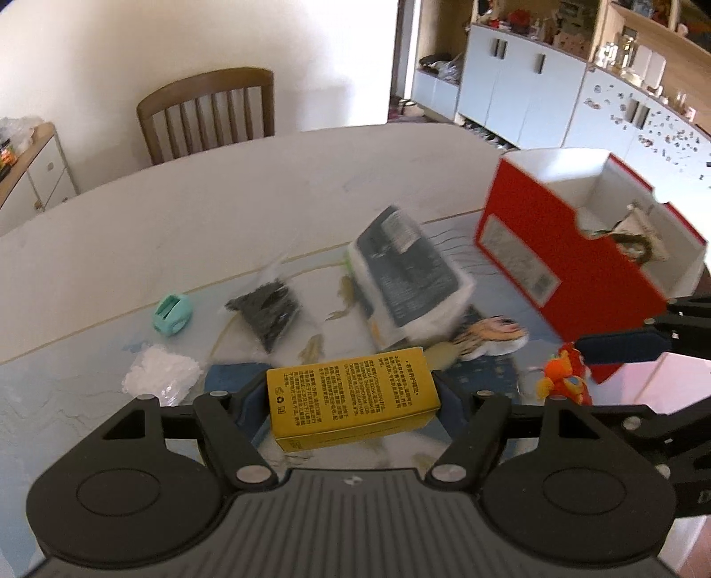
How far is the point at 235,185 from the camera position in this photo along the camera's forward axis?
39.9 centimetres

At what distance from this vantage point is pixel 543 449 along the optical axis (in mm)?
61

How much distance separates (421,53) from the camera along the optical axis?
2374mm

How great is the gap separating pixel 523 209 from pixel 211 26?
1.078m

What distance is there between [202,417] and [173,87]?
1064 millimetres

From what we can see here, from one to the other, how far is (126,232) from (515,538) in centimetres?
43.9

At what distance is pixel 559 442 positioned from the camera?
0.063 metres

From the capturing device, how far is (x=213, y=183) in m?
0.401

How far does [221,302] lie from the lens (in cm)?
27.7

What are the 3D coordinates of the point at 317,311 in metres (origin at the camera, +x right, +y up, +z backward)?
(-0.029, -0.013, -0.278)

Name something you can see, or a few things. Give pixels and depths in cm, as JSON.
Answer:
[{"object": "grey-and-white bag", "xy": [407, 277], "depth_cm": 25.1}, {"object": "yellow box", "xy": [350, 398], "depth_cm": 12.9}, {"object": "red open box", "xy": [573, 262], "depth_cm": 23.4}, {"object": "white crumpled packet", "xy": [160, 379], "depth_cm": 20.5}, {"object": "wooden chair", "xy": [206, 113], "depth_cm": 90.0}]

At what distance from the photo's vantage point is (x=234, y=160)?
44.4 cm

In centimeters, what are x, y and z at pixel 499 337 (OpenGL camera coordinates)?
(10.7, -2.9, -22.5)

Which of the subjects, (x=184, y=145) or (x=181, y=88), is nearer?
(x=181, y=88)

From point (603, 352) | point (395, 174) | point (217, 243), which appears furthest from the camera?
point (395, 174)

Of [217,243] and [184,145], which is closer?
[217,243]

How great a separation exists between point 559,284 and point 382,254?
16.2 cm

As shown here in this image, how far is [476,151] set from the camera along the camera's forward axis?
51.4 cm
